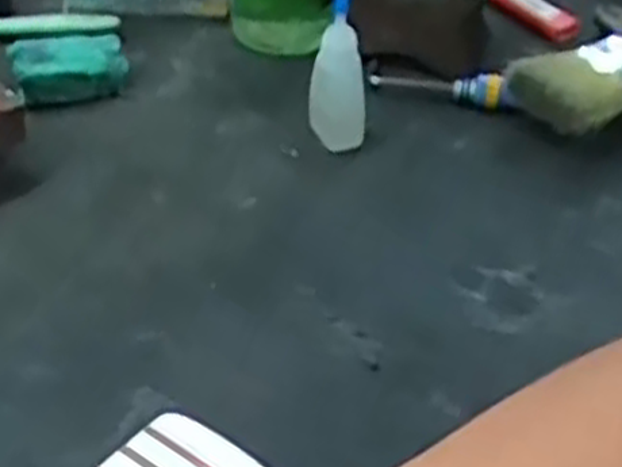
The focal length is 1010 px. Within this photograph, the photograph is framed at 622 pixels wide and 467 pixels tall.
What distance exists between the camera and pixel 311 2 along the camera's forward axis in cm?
61.0

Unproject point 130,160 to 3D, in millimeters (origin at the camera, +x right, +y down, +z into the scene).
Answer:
(-92, -37, 514)

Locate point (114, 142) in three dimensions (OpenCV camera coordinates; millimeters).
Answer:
(-102, -47, 525)

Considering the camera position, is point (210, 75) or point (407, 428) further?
point (210, 75)

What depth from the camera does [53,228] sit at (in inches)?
18.50

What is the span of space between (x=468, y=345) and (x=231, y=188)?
145 mm

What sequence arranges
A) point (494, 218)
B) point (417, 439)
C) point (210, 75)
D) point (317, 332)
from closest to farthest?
point (417, 439), point (317, 332), point (494, 218), point (210, 75)

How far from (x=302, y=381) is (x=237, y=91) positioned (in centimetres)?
22.3

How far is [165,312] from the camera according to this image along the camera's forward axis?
430 millimetres

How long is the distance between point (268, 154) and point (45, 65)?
5.18 inches

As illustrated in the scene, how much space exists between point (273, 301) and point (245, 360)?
3.5 centimetres

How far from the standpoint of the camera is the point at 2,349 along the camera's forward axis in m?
0.42

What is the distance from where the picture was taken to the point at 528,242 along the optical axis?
1.531ft

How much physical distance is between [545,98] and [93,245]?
0.25 metres

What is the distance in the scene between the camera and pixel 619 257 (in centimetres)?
46.7

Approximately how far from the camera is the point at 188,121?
546 mm

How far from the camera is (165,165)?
1.663 ft

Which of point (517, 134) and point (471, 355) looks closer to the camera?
point (471, 355)

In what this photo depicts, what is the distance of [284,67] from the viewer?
1.960 ft

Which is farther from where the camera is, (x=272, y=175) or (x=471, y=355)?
(x=272, y=175)

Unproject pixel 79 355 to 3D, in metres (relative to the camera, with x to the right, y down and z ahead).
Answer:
(-0.095, 0.050, 0.415)

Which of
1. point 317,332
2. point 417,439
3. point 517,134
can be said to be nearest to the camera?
point 417,439

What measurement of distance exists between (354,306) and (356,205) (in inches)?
2.99
